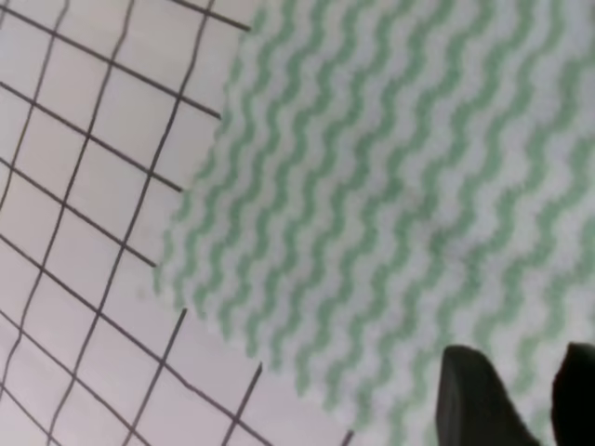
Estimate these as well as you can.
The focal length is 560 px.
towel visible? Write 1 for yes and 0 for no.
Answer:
1
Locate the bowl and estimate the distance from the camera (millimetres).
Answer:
not visible
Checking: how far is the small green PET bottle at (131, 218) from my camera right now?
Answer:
not found
